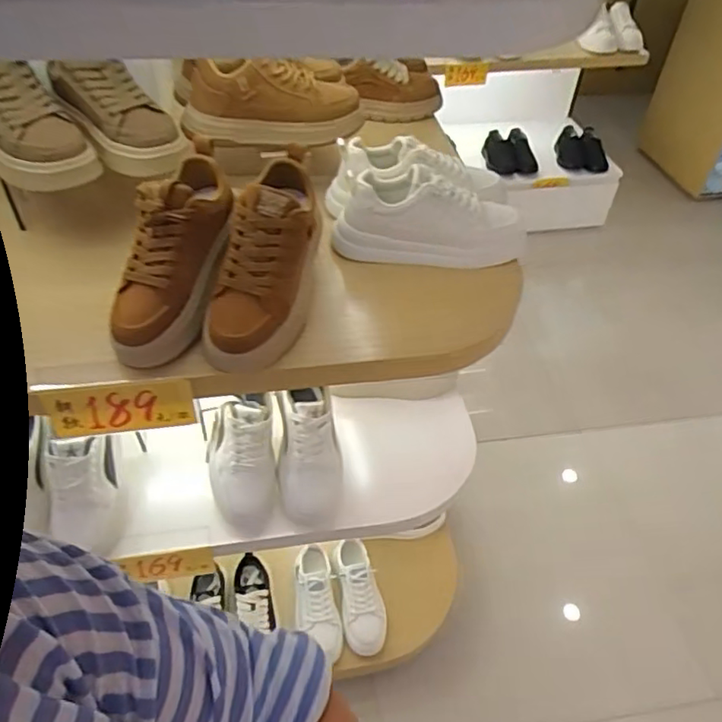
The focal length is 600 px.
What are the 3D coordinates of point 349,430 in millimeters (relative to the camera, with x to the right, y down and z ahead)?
(-24, 140, 1213)

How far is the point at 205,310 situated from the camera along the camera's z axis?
0.68 m

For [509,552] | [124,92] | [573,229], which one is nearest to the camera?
[124,92]

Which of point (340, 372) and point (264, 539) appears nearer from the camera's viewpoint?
point (340, 372)

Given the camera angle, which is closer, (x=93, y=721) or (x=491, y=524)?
(x=93, y=721)

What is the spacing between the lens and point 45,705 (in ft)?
0.78

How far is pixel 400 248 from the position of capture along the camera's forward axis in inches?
32.98

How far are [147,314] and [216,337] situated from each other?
0.08 metres

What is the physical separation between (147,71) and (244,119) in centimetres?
16.4

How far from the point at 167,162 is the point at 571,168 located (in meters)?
2.21

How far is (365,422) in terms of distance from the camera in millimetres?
1217

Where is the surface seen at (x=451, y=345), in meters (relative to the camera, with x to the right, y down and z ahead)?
(0.110, -0.019, 0.740)

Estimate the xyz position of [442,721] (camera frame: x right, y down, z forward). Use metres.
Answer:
(0.188, 0.832, 1.392)

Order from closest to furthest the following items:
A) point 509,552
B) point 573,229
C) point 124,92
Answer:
point 124,92
point 509,552
point 573,229

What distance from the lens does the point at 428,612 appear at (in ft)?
4.72

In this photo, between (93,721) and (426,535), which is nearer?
(93,721)

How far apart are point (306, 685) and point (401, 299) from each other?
56.5 cm

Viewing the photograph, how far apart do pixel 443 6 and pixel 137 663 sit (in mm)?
481

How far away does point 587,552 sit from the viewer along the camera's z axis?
6.056ft

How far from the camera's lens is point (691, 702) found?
4.633ft

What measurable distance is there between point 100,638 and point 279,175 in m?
0.61

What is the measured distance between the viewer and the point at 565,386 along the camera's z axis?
2.17 metres

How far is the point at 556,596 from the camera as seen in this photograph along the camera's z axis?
178.2 centimetres
